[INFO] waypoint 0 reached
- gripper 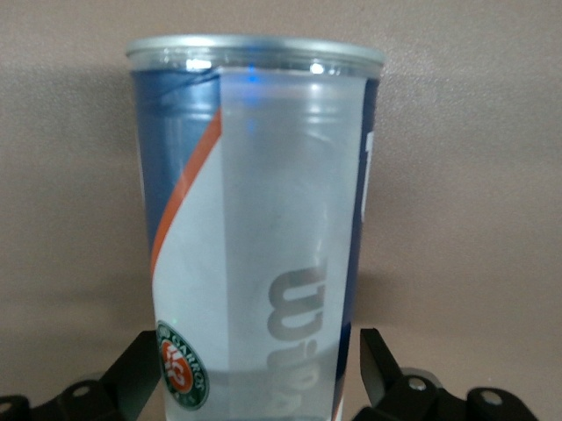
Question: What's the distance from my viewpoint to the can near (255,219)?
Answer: 95mm

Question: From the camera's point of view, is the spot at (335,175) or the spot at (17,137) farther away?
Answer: The spot at (17,137)

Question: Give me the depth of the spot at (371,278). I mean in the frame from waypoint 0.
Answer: 166mm

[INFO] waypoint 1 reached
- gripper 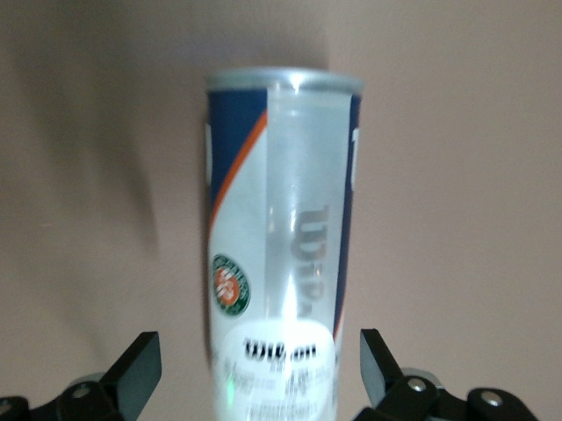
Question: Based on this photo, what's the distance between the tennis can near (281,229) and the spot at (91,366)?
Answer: 184mm

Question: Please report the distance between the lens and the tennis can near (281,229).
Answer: 143mm

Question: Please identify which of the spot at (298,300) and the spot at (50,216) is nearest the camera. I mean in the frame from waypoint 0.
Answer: The spot at (298,300)

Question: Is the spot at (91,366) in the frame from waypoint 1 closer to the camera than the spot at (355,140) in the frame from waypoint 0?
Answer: No

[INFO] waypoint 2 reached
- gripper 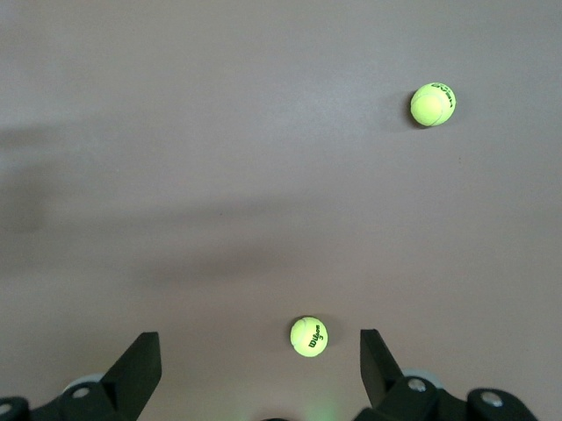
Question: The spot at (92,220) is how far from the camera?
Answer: 622mm

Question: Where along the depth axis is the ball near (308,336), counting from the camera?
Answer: 600mm

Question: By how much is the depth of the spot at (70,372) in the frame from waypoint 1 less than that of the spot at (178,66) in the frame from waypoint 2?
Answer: 341mm

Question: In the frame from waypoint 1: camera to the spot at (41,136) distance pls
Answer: 191mm

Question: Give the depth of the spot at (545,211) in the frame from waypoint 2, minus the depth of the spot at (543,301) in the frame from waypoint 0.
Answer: 438mm

